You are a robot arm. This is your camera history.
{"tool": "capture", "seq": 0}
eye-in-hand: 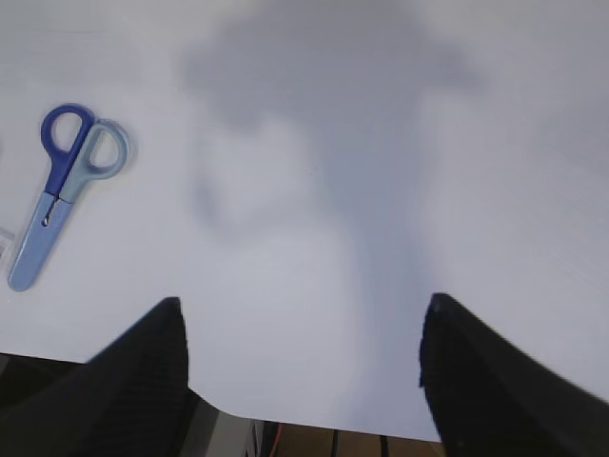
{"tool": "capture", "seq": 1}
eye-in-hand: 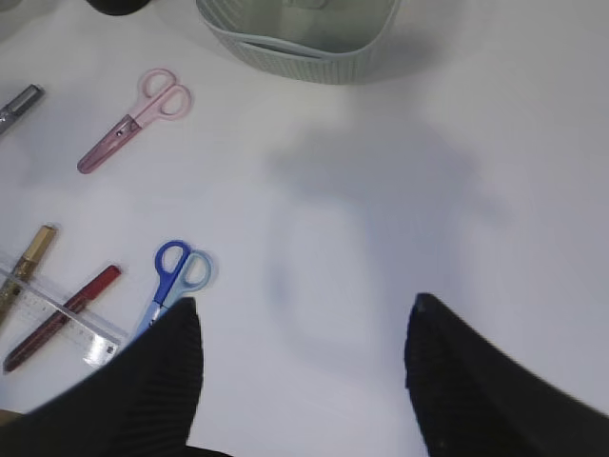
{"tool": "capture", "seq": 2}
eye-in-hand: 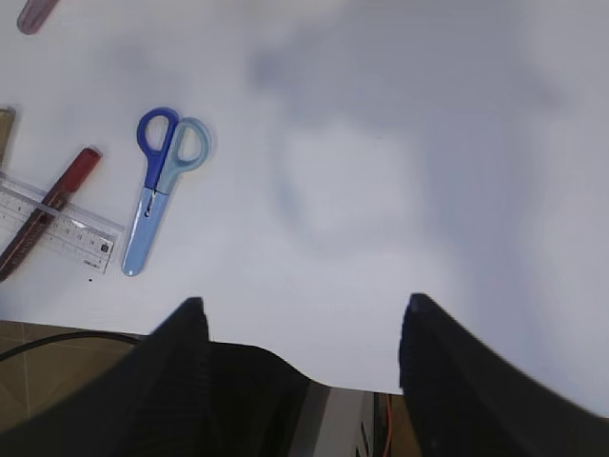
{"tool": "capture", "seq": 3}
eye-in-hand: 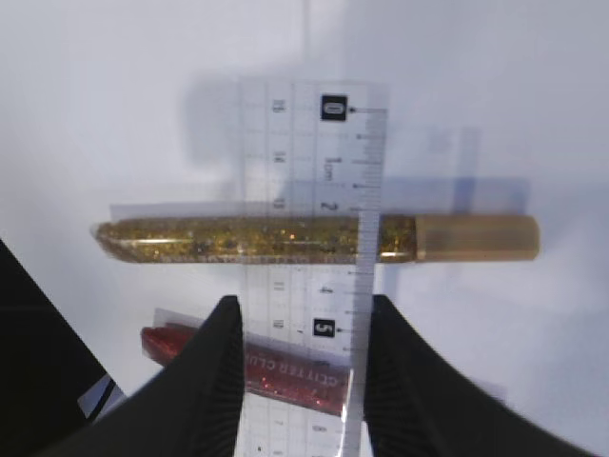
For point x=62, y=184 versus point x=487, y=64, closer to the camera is point x=487, y=64.
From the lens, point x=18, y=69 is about 5.6 in away.
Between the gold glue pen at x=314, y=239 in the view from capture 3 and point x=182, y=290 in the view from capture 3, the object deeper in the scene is point x=182, y=290 in the view from capture 3.
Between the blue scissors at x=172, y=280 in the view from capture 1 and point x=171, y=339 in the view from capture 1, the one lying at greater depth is the blue scissors at x=172, y=280 in the view from capture 1.
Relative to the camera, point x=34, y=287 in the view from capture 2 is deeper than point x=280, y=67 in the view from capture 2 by 2.2 in.
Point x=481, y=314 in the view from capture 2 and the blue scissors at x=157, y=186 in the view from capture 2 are 9.2 in apart.
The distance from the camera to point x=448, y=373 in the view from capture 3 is 3.2 in.
